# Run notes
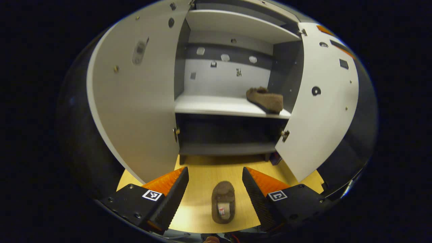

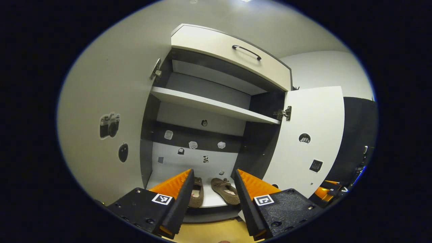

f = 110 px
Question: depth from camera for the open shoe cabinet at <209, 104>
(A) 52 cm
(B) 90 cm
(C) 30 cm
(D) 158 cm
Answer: C

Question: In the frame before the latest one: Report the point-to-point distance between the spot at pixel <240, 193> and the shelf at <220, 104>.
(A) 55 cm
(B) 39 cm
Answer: B

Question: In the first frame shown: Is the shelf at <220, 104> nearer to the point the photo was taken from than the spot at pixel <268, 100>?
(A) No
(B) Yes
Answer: A

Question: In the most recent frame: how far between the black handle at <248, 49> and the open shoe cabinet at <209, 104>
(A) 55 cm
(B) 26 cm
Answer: B

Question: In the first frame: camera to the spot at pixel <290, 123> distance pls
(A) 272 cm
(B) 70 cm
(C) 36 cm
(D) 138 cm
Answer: C

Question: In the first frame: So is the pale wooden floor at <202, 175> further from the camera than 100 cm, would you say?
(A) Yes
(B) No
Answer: B

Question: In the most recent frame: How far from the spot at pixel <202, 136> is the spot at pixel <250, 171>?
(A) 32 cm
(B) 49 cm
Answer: A

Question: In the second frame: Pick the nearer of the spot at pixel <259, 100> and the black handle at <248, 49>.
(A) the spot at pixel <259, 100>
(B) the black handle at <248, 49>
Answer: B

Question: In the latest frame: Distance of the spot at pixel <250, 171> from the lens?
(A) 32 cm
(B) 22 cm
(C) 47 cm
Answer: C

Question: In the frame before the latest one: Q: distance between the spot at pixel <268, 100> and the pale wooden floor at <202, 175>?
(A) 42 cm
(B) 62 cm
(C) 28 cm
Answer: A

